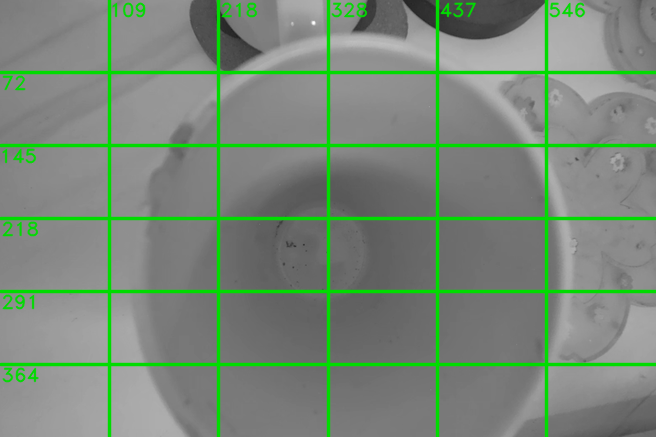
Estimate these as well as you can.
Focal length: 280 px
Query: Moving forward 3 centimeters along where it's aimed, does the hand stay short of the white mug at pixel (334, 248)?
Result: Yes.
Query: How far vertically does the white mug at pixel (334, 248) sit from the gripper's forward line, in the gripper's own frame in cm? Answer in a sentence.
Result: Offset is 1.2 centimeters up.
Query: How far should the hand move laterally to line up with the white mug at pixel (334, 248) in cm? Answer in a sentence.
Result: It comes to 1.0 centimeters right.
